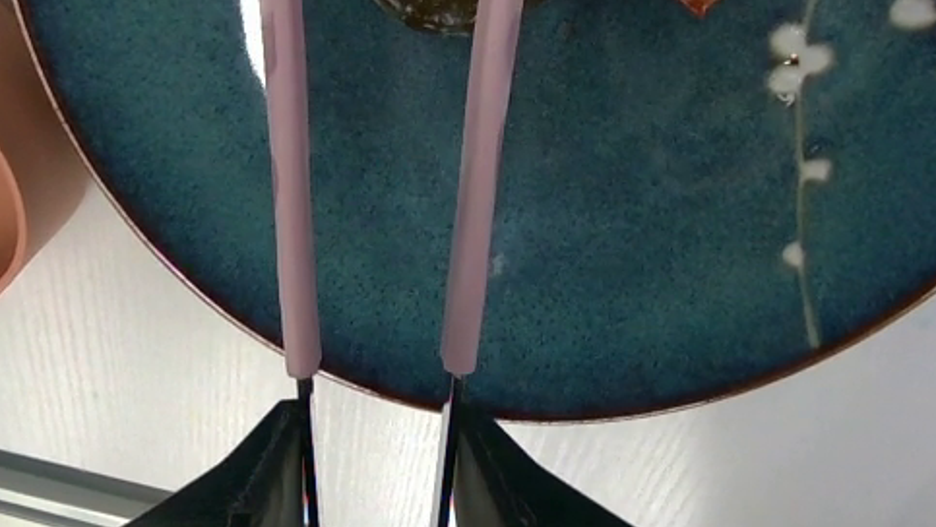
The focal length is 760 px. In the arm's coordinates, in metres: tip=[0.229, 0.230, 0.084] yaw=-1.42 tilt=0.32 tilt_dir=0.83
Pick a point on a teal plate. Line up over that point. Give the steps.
Teal plate: at (704, 233)
Where the gripper would land: (429, 255)
Error right in the picture ≈ 0.066 m
Error up in the picture ≈ 0.013 m
Picture right, in the arm's axes = (cos(yaw), sin(yaw)) = (cos(-1.42), sin(-1.42)) = (0.150, -0.989)
Picture up, in the arm's axes = (-sin(yaw), cos(yaw)) = (0.989, 0.150)
Move = error right * picture right + error up * picture up = 0.066 * (0.150, -0.989) + 0.013 * (0.989, 0.150) = (0.023, -0.063) m
Target = tip + move = (0.229, 0.230) + (0.023, -0.063) = (0.252, 0.167) m
Length of the move = sqrt(0.023^2 + (-0.063)^2) = 0.067 m
Already lined up (within 0.02 m)? 0.067 >= 0.02, so no
